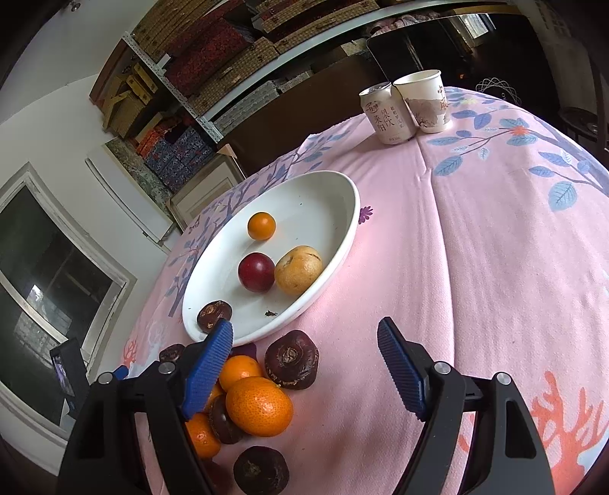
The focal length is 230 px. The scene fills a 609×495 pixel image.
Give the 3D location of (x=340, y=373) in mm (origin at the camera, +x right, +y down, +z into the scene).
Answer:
(23, 78, 147)

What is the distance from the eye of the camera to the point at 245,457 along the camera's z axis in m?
0.115

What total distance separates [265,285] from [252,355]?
2.78 inches

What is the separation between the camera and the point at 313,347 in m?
0.160

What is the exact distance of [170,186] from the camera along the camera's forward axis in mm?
1412

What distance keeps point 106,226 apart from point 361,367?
1538 millimetres

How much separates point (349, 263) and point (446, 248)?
0.087 meters

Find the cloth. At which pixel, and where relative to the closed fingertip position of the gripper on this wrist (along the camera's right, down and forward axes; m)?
(476, 266), offset (0.115, -0.032, 0.001)

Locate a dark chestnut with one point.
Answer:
[214,314]

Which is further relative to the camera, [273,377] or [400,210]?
[400,210]

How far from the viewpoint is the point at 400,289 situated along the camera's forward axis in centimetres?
16.1

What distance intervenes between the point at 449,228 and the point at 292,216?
208 millimetres

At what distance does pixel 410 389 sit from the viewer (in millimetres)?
69

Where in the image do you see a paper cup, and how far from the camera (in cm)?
(424, 99), 22.3 cm

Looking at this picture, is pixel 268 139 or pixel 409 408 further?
pixel 268 139

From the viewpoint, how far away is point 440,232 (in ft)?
0.548

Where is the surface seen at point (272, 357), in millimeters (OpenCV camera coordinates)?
(-24, 72, 160)

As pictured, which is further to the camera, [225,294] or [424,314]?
[225,294]

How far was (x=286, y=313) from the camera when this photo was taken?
0.161m

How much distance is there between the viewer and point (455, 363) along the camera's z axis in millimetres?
105

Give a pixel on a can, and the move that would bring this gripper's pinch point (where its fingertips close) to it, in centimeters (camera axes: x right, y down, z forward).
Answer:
[386, 113], offset (11.0, -23.9, 13.6)

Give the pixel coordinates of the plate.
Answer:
(342, 243)

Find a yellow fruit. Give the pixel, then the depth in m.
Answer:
(298, 270), 0.184 m
